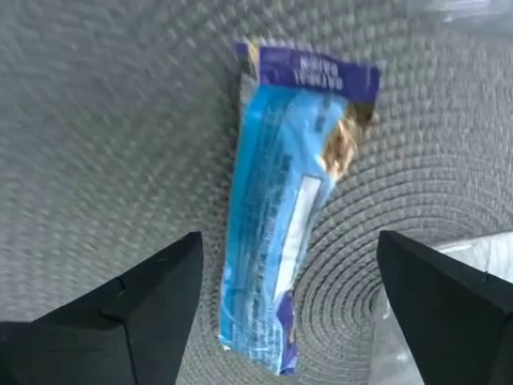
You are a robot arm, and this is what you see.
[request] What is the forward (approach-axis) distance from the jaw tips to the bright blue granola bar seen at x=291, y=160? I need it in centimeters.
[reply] 0.8 cm ahead.
